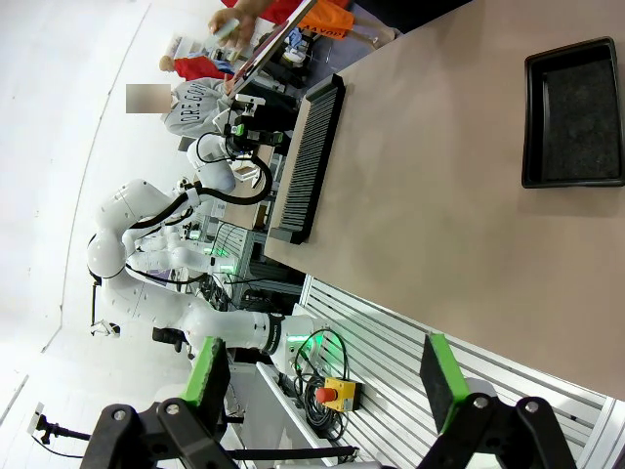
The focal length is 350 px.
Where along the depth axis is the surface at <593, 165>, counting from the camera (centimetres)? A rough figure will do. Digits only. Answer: 29
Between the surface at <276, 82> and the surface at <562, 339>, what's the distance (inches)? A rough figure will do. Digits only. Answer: 169
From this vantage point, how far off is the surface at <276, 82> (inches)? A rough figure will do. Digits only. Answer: 157
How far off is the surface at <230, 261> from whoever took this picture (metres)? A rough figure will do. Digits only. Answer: 2.15
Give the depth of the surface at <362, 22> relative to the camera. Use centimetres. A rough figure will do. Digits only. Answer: 246
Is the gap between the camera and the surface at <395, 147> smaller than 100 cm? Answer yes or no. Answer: yes
